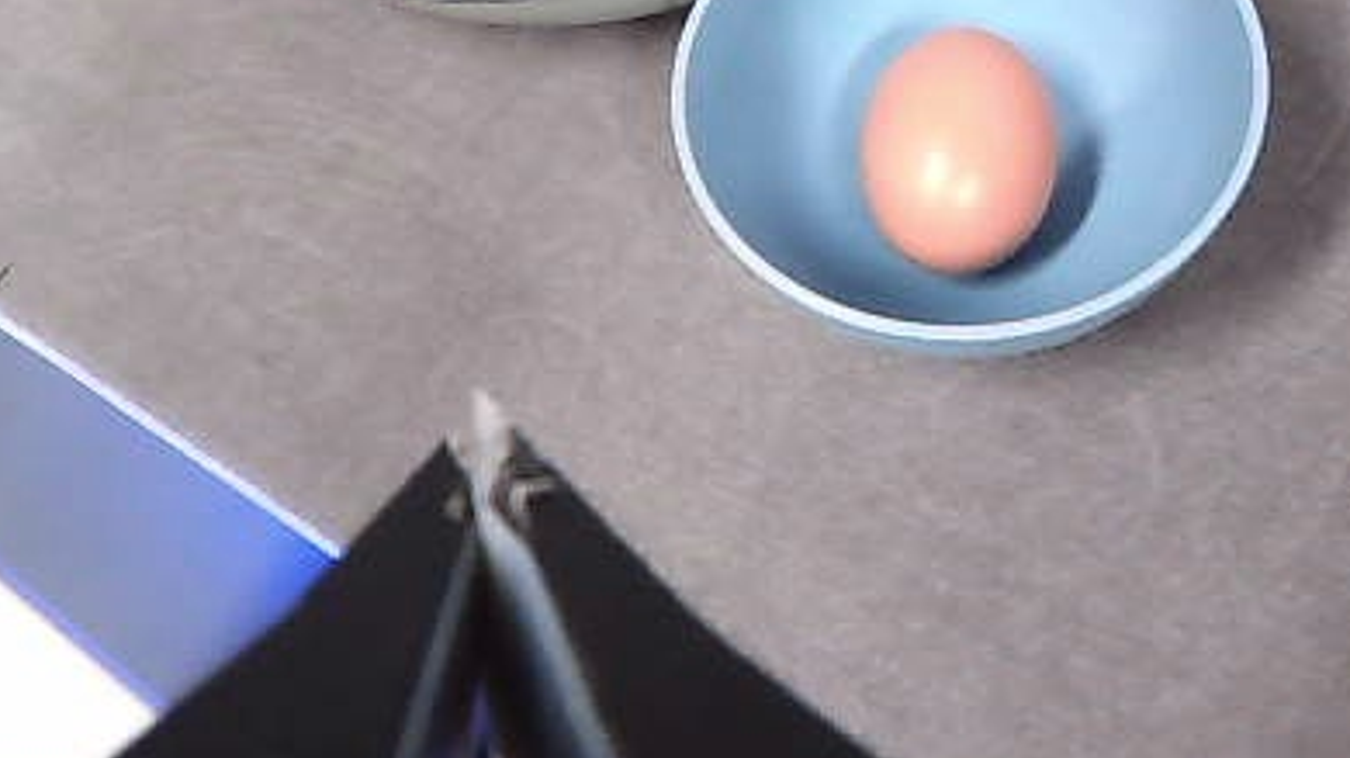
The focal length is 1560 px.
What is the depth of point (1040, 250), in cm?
35.4
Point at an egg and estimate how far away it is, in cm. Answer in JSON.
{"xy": [957, 136], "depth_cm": 34.1}
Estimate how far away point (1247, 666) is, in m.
0.315
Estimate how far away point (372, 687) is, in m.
0.088
